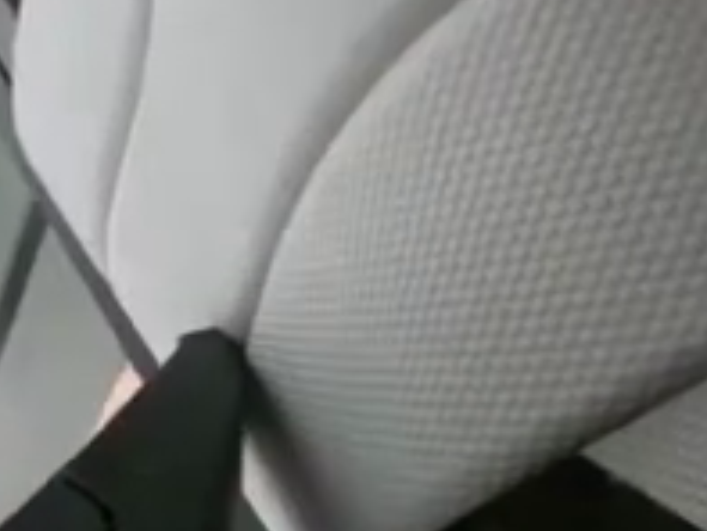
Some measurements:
Input: For the log: distance between pixel (x=615, y=389) and pixel (x=26, y=278)? Use inches. No need to be exact. Use a full sentence.
Output: The distance separating pixel (x=615, y=389) and pixel (x=26, y=278) is roughly 95 in.
Input: Work out whether pixel (x=270, y=321) or pixel (x=26, y=278) is the more distant one. Use a full sentence.
Output: When pixel (x=270, y=321) and pixel (x=26, y=278) are compared by camera distance, the farther is pixel (x=26, y=278).
Input: Which is at less depth: pixel (x=285, y=105) or pixel (x=615, y=389)? Use a full sentence.
Output: Of pixel (x=615, y=389) and pixel (x=285, y=105), the one nearer the lens is pixel (x=615, y=389).
Input: Is pixel (x=331, y=425) at less than 3 in from the camera?
Output: Nope.
Input: Give an estimate of the distance between pixel (x=367, y=141) and pixel (x=331, y=425). Use inches. No need to be exact. Use a full sentence.
Output: Pixel (x=331, y=425) lies at a distance from pixel (x=367, y=141) of about 1 in.
Input: What distance separates pixel (x=385, y=317) from pixel (x=285, y=105)? Use inches. No need to be exact. Use a full sentence.
Output: The distance of pixel (x=385, y=317) from pixel (x=285, y=105) is about 1 in.
Input: How much distance separates the camera from pixel (x=385, y=317)? Use inches. No need to be exact. Use a full sentence.
Output: Pixel (x=385, y=317) has a depth from the camera of 4 in.
